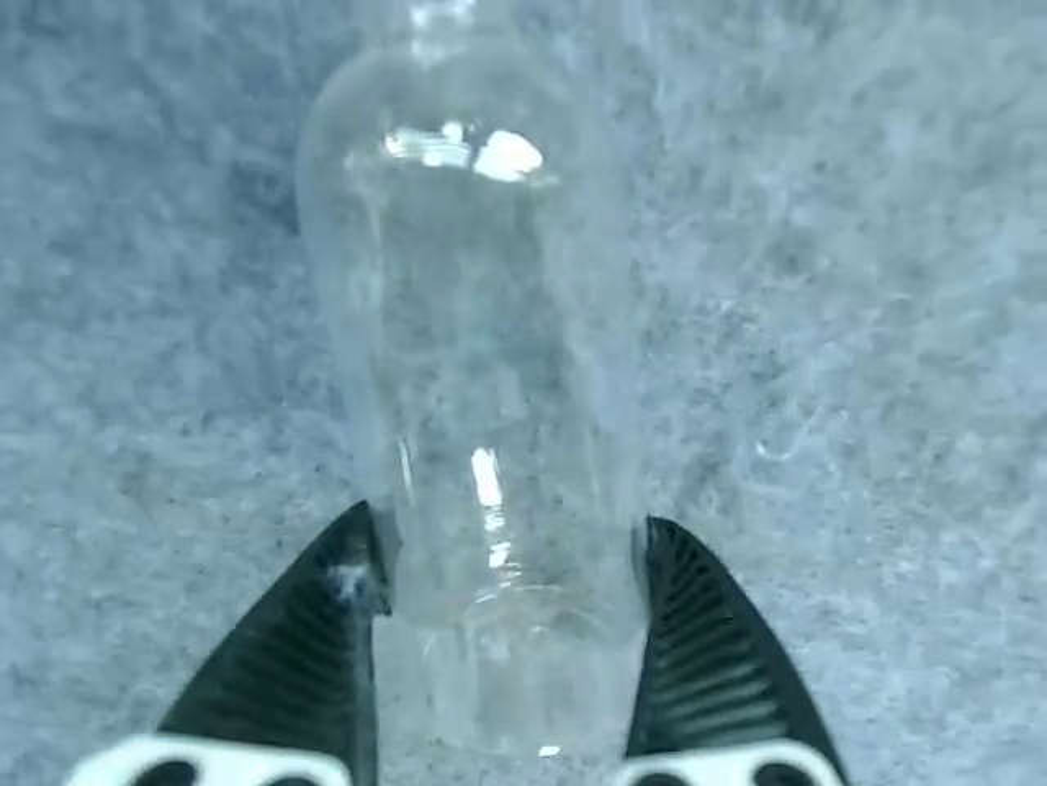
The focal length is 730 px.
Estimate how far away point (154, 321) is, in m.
0.122
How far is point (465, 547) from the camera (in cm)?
12.9
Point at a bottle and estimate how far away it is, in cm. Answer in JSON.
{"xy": [460, 205], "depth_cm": 10.9}
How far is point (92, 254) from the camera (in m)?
0.117
